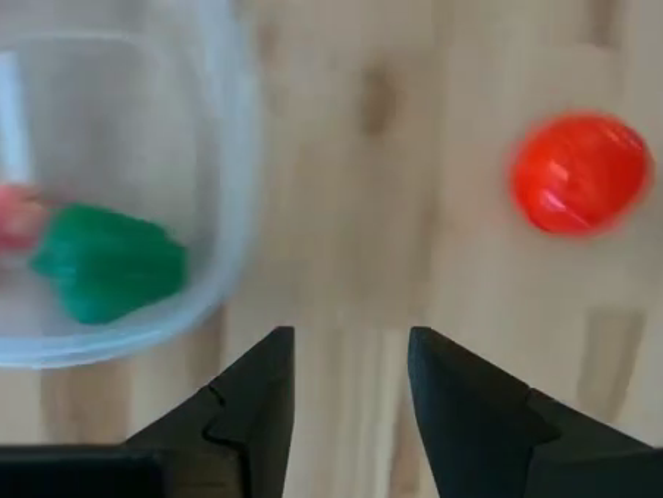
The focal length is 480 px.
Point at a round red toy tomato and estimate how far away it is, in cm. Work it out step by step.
Pixel: (581, 174)
Opposite edges: (580, 110), (580, 235)
Size in pixels = 235 - 110 = 125 px
Actual size ≈ 5.4 cm
Depth = focal length × actual size / size in pixels = 480 × 5.4 / 125 = 20.7 cm
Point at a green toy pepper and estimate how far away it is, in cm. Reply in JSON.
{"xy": [109, 263], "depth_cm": 19.1}
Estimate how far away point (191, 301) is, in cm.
22.5
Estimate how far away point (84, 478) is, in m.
0.035
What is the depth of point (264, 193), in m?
0.221
